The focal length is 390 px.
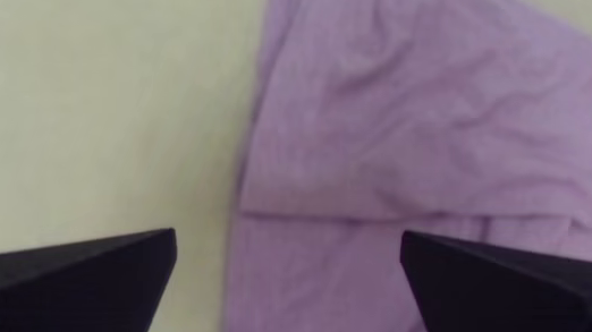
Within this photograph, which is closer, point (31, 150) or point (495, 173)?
point (31, 150)

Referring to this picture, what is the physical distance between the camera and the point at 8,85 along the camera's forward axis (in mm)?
150

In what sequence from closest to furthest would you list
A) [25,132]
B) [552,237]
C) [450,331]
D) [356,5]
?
[450,331]
[25,132]
[356,5]
[552,237]

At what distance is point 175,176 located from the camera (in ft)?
0.550

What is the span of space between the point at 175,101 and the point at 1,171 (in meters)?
0.093

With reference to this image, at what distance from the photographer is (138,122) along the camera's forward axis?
0.543 ft

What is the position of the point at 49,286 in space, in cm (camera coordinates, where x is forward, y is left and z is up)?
(5.2, 3.9, -2.0)

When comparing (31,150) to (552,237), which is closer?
(31,150)

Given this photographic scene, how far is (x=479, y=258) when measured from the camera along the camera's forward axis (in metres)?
0.072

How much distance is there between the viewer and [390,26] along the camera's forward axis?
203mm

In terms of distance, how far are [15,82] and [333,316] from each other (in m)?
0.193

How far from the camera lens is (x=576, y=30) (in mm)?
254

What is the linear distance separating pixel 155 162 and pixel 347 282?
0.106 m

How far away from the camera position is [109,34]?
0.165 m

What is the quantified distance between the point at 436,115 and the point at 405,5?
0.067 m

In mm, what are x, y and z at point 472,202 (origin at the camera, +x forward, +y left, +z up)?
(205, -99, -22)

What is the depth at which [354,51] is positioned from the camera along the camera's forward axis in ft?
0.641

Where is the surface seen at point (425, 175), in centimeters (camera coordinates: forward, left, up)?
(19.9, -6.8, -0.5)

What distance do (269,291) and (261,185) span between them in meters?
0.049

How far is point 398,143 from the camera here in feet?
0.644

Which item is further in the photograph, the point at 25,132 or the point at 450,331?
the point at 25,132

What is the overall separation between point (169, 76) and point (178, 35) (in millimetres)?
21

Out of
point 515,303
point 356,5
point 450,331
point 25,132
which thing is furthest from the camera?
point 356,5
